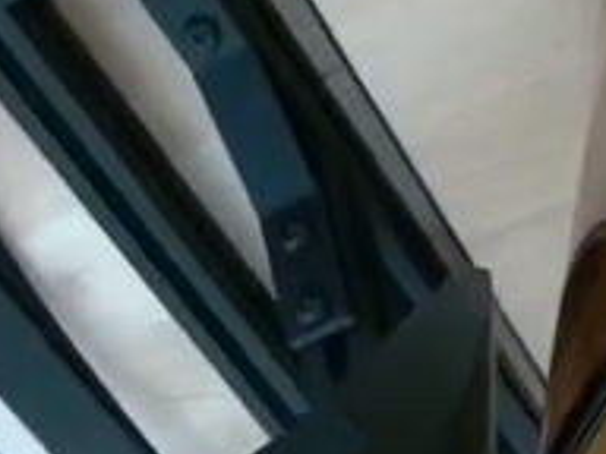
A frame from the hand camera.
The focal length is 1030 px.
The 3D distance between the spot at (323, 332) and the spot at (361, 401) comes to 7 in.
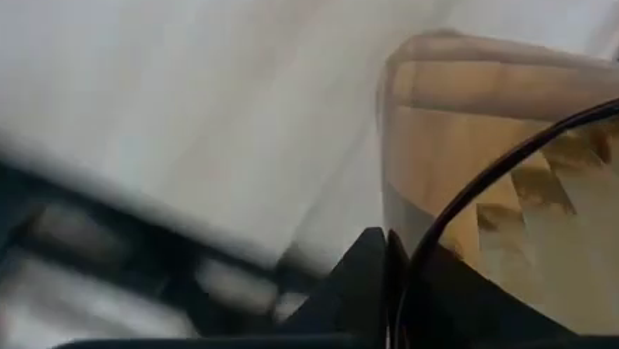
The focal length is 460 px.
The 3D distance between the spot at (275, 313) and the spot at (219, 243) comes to 3 in.
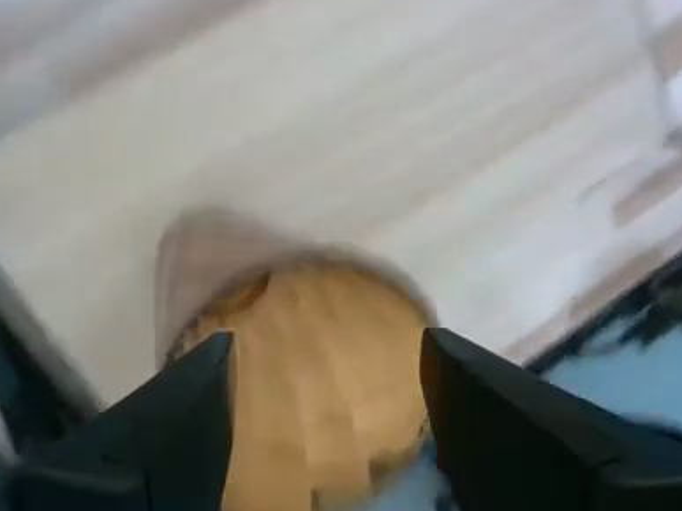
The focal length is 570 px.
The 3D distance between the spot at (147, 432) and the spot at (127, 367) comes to 10 in.
